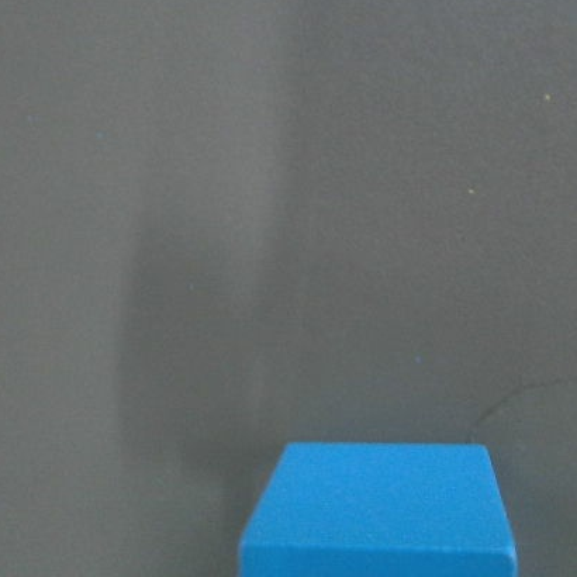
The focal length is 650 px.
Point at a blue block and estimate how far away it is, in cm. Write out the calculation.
Position in the image: (345, 510)
Edge pixels: (256, 510), (504, 510)
Apparent size = 504 - 256 = 248 px
Physical size: about 5.0 cm
Distance = focal length * physical size / apparent size = 650 * 5.0 / 248 = 13.1 cm
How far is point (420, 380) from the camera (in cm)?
16.6
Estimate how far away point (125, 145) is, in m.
0.164
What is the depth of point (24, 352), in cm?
17.1
